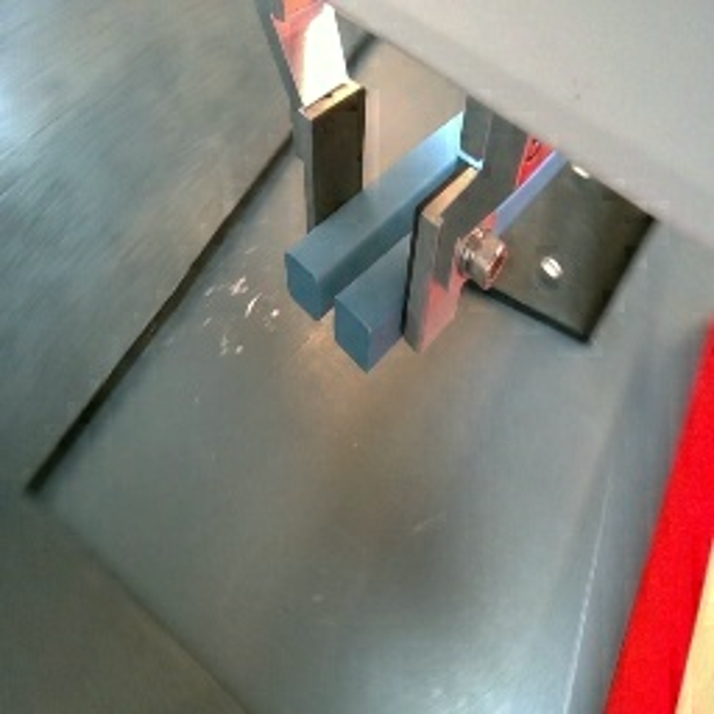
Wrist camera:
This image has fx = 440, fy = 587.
If you measured from the camera, would point [110, 257] or point [545, 68] be closer? Answer: point [545, 68]
Say how far point [99, 416] is from point [573, 670]. Give it in centimeters. Answer: 25.0
Which is closest to the camera between point [573, 670] and point [285, 210]? Answer: point [573, 670]
What depth does the camera see point [99, 416] at, in centimeters? Answer: 23.8
what's the real distance point [545, 68] to point [567, 573]
Give it in centimeters. Answer: 18.6
Could you estimate how far point [403, 495] is from the camera, in centimeters? Answer: 21.6
Estimate the distance that separates point [403, 495] and point [110, 257]. Give it in centimeters. Answer: 18.7
Camera distance of point [567, 573], in centimeters? Answer: 19.8
